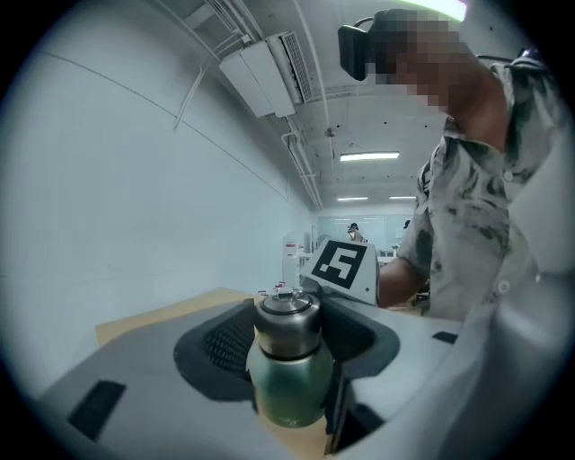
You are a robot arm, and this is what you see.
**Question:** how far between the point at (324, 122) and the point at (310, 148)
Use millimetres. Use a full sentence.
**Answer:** The 3D distance between the point at (324, 122) and the point at (310, 148) comes to 1109 mm.

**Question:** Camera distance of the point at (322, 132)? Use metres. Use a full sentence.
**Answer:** From where the picture was taken, the point at (322, 132) is about 2.800 m away.

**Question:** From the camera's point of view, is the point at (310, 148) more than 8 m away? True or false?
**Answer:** False

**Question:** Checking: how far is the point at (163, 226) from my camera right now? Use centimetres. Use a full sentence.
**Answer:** The point at (163, 226) is at a depth of 73.3 cm.

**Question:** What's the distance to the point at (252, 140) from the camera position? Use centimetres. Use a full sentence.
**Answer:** The distance between the lens and the point at (252, 140) is 180.4 cm.

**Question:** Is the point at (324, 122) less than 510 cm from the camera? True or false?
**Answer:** True

